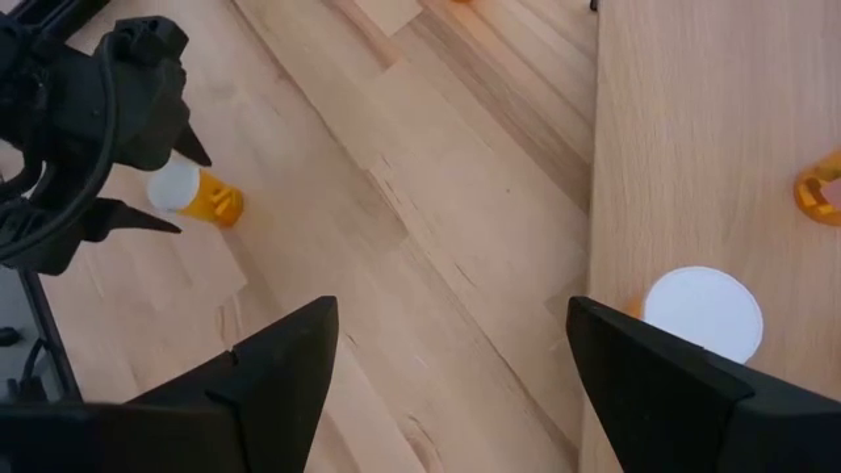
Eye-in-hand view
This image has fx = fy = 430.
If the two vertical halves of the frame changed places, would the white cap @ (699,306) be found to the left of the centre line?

yes

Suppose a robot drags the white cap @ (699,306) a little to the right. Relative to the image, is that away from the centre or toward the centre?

away from the centre

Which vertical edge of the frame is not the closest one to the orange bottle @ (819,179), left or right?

left

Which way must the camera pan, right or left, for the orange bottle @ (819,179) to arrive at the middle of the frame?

right

